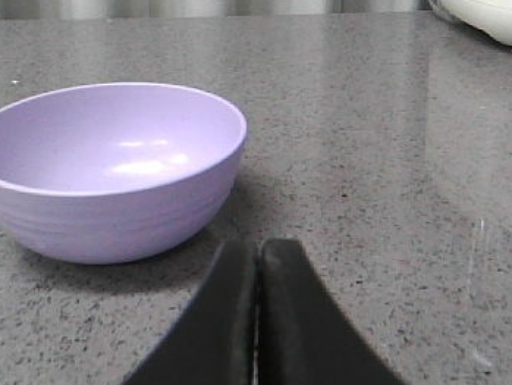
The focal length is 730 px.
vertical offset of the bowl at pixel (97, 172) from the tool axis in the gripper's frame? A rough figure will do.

10 centimetres down.

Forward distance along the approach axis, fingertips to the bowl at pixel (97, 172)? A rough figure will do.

26 centimetres.

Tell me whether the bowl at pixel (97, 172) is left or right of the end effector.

Left.

